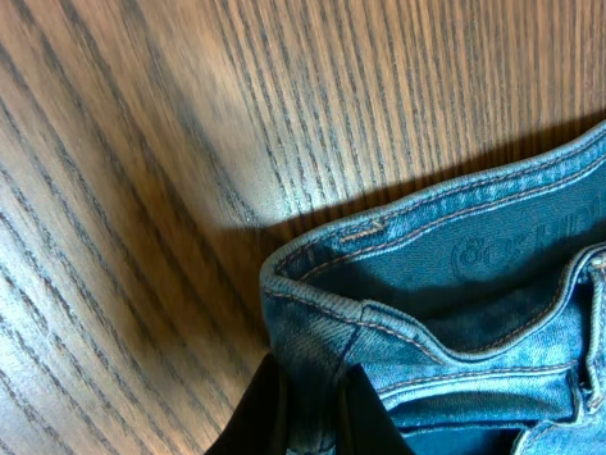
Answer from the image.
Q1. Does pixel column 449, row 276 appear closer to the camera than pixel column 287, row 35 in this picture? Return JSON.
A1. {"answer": false}

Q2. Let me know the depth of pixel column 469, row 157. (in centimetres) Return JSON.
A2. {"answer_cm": 10.6}

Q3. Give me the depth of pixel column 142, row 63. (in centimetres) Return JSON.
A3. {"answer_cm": 7.6}

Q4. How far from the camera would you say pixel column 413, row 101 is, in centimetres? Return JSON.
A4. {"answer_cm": 9.6}

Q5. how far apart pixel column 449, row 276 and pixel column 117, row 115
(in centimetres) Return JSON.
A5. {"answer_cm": 8.8}

